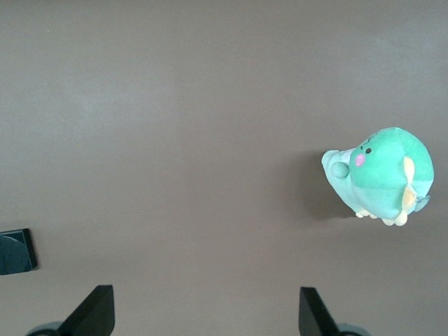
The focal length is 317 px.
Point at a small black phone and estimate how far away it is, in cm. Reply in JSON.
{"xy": [12, 250], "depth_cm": 60.5}
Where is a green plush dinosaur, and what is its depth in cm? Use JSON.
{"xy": [379, 174], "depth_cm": 40.7}
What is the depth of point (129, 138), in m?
0.581
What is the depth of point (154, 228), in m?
0.606
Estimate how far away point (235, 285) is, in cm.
62.0
